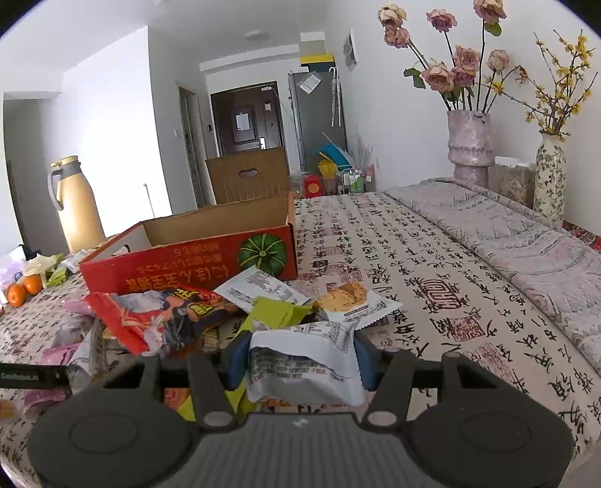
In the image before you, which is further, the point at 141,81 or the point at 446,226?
the point at 141,81

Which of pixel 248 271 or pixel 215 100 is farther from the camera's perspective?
pixel 215 100

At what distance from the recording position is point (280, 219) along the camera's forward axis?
1.755ft

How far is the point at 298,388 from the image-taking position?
0.11 m

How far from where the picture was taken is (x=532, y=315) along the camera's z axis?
0.662 ft

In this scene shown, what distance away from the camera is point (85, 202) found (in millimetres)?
648

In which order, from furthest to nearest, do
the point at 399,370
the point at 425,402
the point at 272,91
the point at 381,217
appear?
the point at 272,91 > the point at 381,217 > the point at 425,402 > the point at 399,370

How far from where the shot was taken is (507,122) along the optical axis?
50.2 cm

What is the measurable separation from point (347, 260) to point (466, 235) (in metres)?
0.19

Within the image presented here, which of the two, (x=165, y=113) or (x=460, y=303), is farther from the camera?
(x=165, y=113)

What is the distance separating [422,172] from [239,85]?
13.821 ft

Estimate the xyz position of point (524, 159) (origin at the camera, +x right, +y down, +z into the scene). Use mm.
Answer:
(550, -276, 482)

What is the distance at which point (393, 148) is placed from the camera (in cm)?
152.4

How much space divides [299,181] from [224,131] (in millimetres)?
3219

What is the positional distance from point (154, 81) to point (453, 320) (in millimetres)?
3353

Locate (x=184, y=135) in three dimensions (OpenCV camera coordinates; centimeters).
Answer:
(-152.9, -177.7, 311.7)

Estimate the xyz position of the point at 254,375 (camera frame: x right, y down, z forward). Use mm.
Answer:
(-20, 46, 115)

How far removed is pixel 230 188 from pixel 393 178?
100.7 centimetres

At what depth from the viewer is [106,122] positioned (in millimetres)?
2222

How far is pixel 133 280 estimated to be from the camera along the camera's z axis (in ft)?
1.09

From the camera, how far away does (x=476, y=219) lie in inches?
17.81

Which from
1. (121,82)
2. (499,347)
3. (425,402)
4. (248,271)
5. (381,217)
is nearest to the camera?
(425,402)

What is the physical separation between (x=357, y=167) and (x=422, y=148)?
1516 mm
